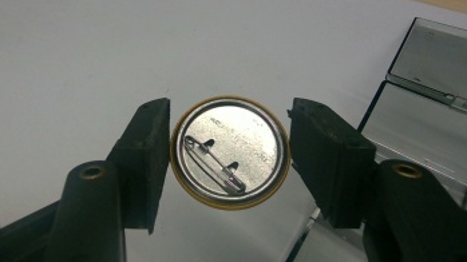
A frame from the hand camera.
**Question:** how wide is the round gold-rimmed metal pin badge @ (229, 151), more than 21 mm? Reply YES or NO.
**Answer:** YES

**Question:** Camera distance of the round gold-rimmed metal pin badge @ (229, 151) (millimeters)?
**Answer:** 89 mm

